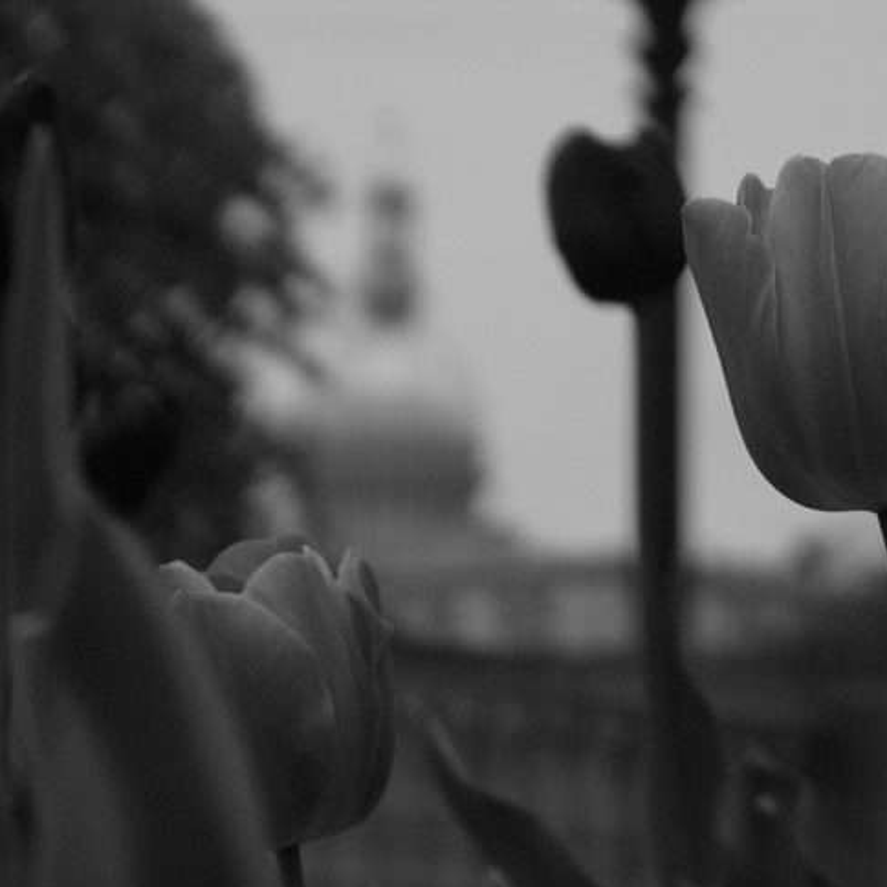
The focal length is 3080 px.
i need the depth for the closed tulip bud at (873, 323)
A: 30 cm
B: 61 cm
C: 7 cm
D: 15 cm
B

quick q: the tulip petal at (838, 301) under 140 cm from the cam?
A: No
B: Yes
B

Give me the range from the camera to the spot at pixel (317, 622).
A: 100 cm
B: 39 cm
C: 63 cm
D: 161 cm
C

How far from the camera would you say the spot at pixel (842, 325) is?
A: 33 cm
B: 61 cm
B

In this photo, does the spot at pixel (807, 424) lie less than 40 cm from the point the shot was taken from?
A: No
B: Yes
A

